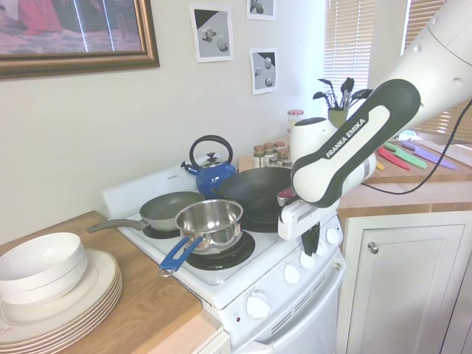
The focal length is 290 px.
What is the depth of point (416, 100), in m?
0.37
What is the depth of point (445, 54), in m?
0.35
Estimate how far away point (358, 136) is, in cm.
42.4
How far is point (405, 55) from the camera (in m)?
0.39
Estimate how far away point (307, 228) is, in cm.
69.3
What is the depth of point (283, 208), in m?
0.62
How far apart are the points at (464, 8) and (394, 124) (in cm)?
14.1
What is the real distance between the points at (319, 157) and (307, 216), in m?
0.22
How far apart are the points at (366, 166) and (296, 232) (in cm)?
21.5
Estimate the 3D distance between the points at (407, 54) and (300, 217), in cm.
37.7
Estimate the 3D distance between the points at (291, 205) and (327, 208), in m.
0.13
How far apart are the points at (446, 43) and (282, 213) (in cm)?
39.6
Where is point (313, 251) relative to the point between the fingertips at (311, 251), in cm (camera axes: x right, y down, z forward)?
0.2, -0.4, -1.4
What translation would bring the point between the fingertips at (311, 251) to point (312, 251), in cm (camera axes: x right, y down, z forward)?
-0.3, -0.4, -1.7
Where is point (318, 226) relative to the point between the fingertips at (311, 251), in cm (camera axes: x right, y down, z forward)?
0.8, -7.0, -3.2
